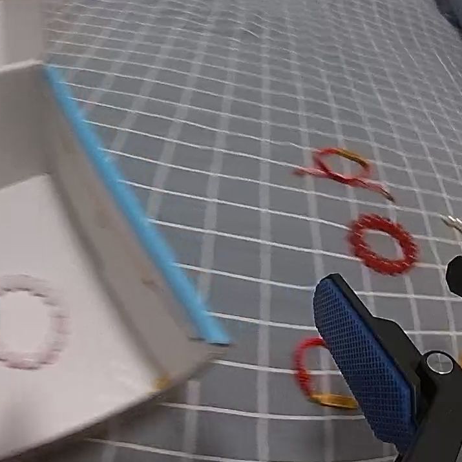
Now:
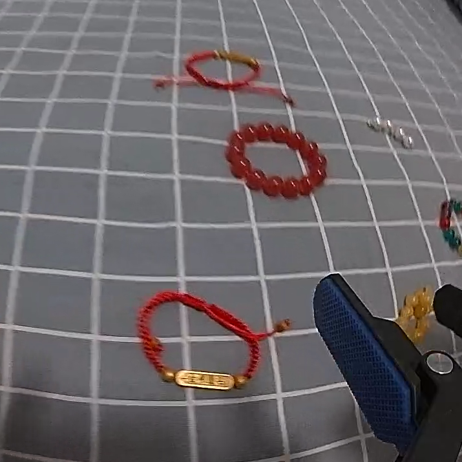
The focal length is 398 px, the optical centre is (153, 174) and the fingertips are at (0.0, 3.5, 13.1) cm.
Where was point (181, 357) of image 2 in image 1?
[323, 384]
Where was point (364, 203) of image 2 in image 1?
[439, 283]
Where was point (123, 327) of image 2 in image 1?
[283, 361]
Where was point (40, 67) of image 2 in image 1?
[198, 140]
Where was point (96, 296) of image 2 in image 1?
[264, 338]
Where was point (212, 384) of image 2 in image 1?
[343, 404]
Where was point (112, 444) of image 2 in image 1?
[273, 447]
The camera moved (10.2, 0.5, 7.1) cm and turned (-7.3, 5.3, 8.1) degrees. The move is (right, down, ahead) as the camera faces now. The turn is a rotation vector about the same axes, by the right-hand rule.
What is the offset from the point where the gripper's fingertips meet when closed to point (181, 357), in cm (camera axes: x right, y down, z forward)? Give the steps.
Match in image 1: (323, 384)
Lens distortion: too large to triangulate
Depth ≈ 19.7 cm
Right of the camera ≈ 1.5 cm
Down from the camera ≈ 9.8 cm
Offset = (right, down, depth) - fingertips = (1.5, 9.8, 19.7) - (0.0, 3.5, 13.1) = (1.5, 6.3, 6.6) cm
Would the fingertips close on that exact spot? no
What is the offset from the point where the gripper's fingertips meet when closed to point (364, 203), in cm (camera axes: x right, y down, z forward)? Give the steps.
Match in image 1: (439, 283)
Lens distortion: too large to triangulate
Depth ≈ 26.6 cm
Right of the camera ≈ 15.7 cm
Down from the camera ≈ 2.2 cm
Offset = (right, down, depth) - fingertips = (15.7, 2.2, 26.6) - (0.0, 3.5, 13.1) = (15.7, -1.3, 13.5) cm
Would the fingertips close on that exact spot? no
